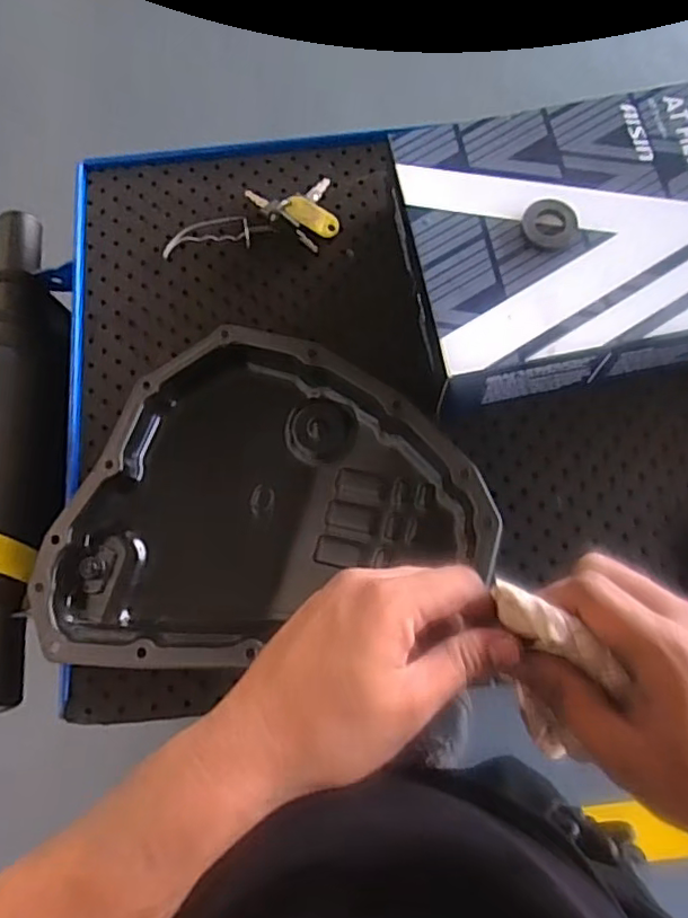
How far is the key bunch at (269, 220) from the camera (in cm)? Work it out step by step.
Endpoints: (162, 250), (340, 221)
Physical size ≈ 15.0 cm
Size in the image = sqrt((340 - 162)^2 + (250 - 221)^2) = 180 px
Focal length ≈ 650 px
Distance = focal length * physical size / size in the image = 650 * 15.0 / 180 = 54.2 cm
